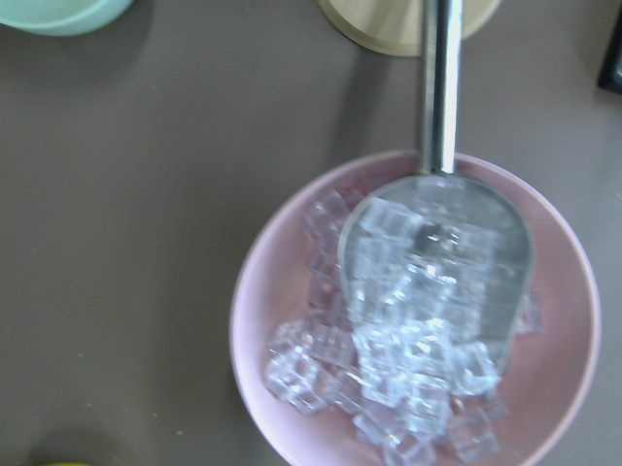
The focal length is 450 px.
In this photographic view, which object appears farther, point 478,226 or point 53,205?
point 53,205

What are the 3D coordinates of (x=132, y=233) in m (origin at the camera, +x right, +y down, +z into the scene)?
(-0.137, 0.001, 0.342)

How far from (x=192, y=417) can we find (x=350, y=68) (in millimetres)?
291

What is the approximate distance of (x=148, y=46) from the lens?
0.338 m

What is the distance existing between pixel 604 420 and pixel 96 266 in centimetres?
40.6

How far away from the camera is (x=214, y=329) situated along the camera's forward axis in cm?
34.3

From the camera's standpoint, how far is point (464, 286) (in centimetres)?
25.1

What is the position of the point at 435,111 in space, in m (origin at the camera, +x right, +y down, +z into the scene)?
(0.059, -0.057, 0.213)

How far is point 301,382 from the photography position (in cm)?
27.8

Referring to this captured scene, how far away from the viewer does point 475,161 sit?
9.42 inches

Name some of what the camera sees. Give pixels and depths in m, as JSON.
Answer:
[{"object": "shiny metal scoop", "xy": [440, 98], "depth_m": 0.211}]

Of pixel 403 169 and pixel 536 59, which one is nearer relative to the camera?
pixel 403 169

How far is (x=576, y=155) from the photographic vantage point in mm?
335

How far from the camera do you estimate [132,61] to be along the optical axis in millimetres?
339

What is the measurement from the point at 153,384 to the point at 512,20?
386 mm

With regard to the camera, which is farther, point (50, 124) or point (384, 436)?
point (50, 124)

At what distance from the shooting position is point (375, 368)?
0.256 m

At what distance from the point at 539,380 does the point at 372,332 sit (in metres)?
0.111
